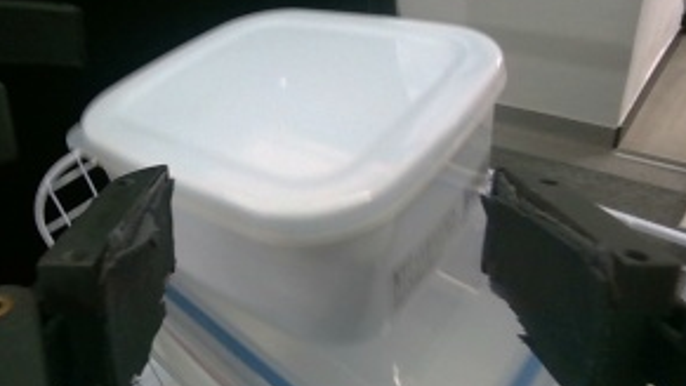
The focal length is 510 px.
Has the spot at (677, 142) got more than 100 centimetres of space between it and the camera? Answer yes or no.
Yes.

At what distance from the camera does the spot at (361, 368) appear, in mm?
About 159 millimetres from the camera.

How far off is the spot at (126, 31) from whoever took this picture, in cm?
Estimated at 111.5 centimetres.

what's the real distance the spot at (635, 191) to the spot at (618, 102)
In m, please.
That's roughly 0.269 metres.

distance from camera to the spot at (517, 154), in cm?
167.7 centimetres.

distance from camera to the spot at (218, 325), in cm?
Close to 17.6 centimetres.

